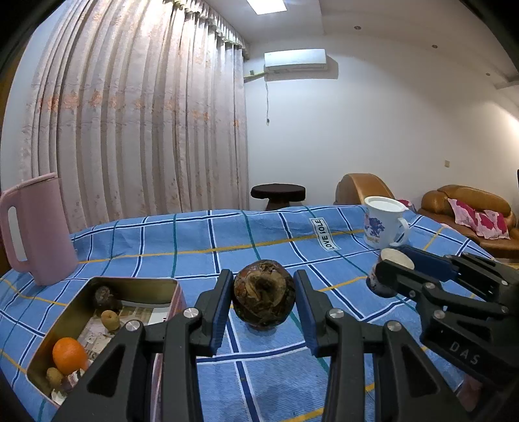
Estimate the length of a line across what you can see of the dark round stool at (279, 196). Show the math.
Real span ~ 54.9 cm
Endpoints: (255, 198), (305, 194)
Apparent span = sqrt((305 - 255)**2 + (198 - 194)**2) = 50 px
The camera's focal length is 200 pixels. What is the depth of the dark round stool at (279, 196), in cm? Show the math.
Distance from the camera = focal length * real span / apparent span = 200 * 54.9 / 50 = 219.6 cm
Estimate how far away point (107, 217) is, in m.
0.874
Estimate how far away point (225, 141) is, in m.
2.059
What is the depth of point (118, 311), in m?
0.203
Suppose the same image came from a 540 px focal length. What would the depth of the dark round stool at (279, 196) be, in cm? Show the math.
Distance from the camera = focal length * real span / apparent span = 540 * 54.9 / 50 = 592.9 cm
